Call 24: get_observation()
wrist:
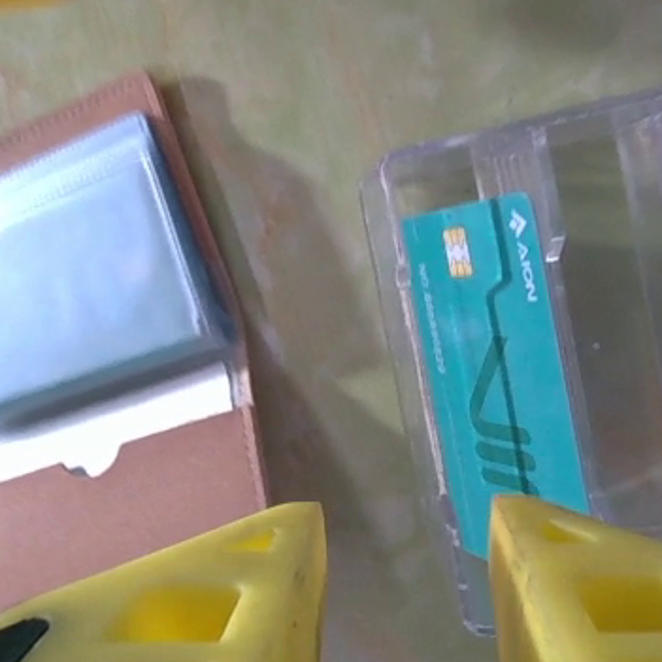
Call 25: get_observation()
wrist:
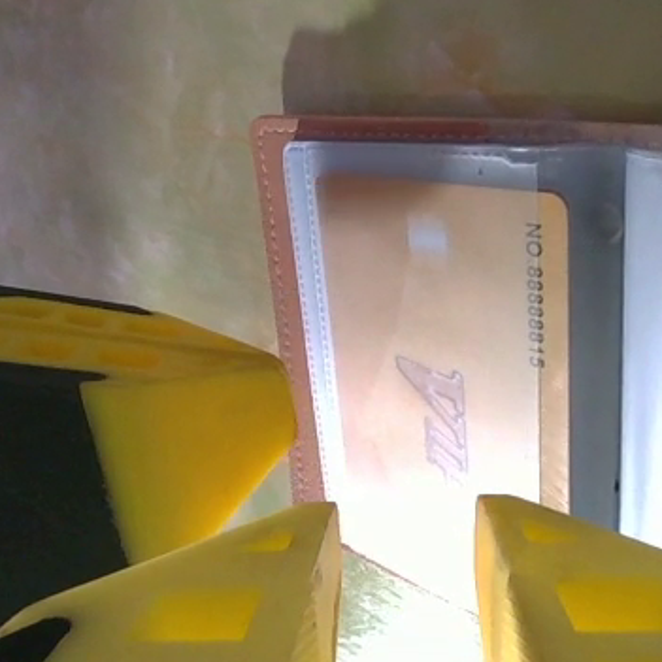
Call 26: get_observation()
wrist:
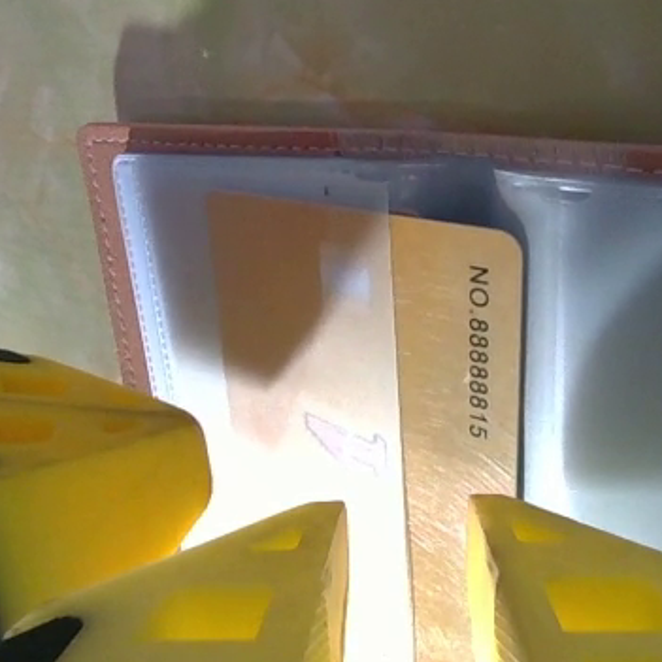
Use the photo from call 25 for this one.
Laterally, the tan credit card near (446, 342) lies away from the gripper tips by 0.8 cm to the right.
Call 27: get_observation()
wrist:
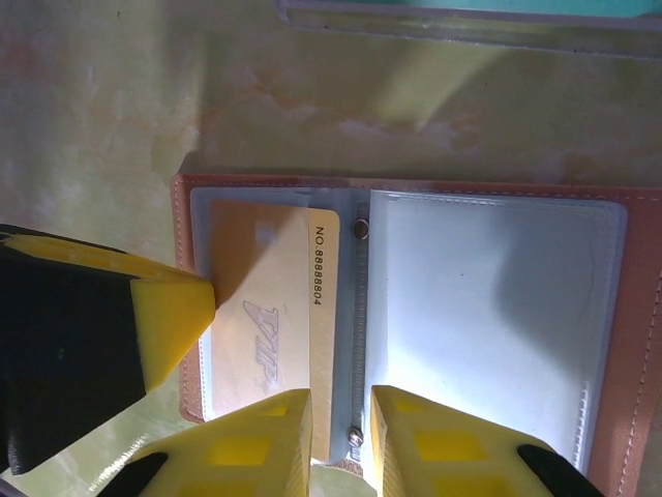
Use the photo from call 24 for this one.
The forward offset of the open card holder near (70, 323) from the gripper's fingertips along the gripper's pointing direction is 11.1 cm.
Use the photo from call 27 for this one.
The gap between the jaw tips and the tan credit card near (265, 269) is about 5.6 cm.
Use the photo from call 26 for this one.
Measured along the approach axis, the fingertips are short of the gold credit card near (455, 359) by 1.8 cm.
